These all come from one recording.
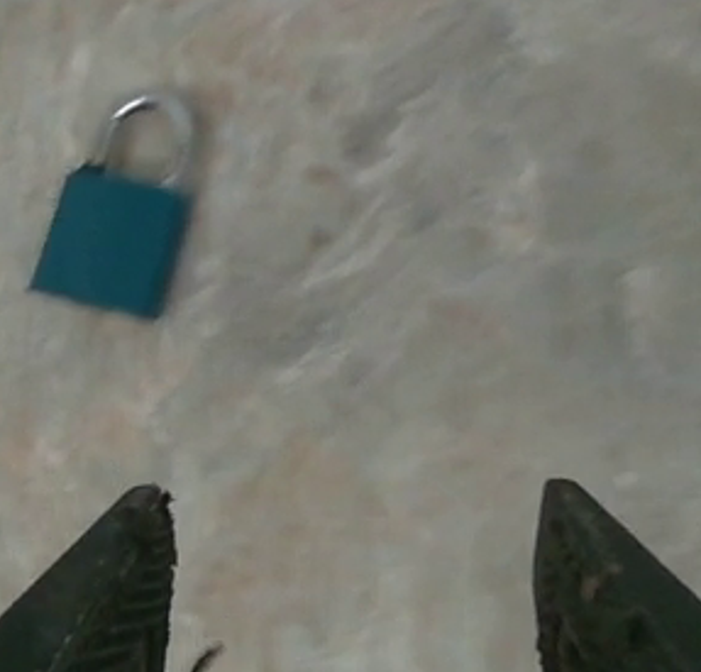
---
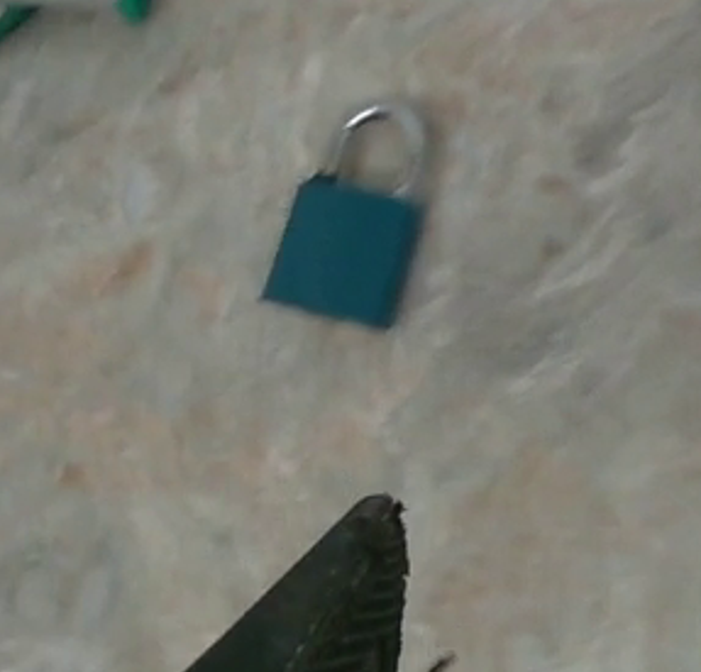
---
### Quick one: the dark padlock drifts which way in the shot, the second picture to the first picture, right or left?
left

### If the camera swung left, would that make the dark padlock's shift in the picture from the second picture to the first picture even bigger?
no

